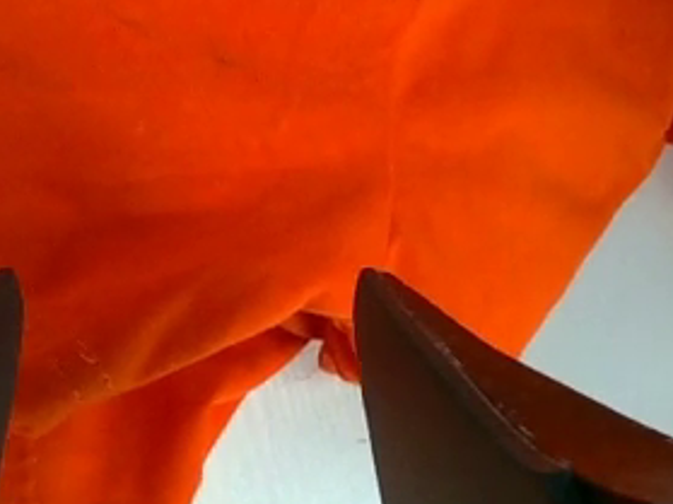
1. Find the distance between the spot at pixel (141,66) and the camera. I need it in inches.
Depth: 7.0 inches.
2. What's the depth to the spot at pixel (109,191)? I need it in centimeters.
That's 17.6 centimeters.
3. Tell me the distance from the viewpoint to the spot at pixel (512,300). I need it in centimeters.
That's 23.2 centimeters.
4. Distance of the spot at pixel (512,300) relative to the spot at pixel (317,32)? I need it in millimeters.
I get 82 millimeters.
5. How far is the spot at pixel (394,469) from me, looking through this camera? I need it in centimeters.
12.7 centimeters or so.
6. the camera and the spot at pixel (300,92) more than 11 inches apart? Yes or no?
no
